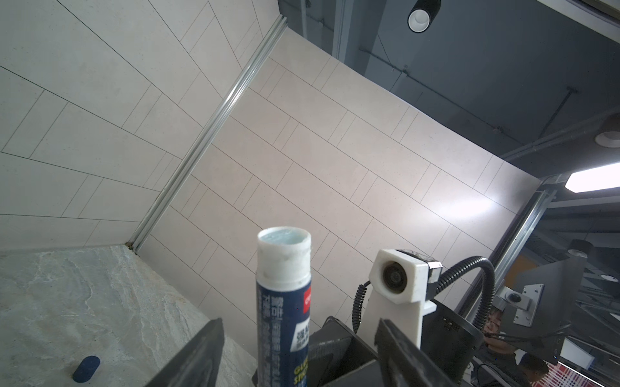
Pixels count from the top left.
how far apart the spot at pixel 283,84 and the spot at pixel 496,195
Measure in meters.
The spot at pixel 283,84 and the spot at pixel 496,195 sit about 0.822 m from each other.
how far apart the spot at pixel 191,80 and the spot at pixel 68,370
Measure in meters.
The spot at pixel 191,80 and the spot at pixel 68,370 sit about 0.666 m from each other.
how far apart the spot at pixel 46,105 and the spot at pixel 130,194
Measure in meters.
The spot at pixel 46,105 and the spot at pixel 130,194 sit about 0.303 m from each other.
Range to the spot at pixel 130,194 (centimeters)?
The spot at pixel 130,194 appears at a camera distance of 67.3 cm.
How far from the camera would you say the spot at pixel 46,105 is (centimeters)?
In this image, the depth of the spot at pixel 46,105 is roughly 41.0 cm.
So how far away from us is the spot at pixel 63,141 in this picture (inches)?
Seen from the camera, the spot at pixel 63,141 lies at a depth of 18.1 in.
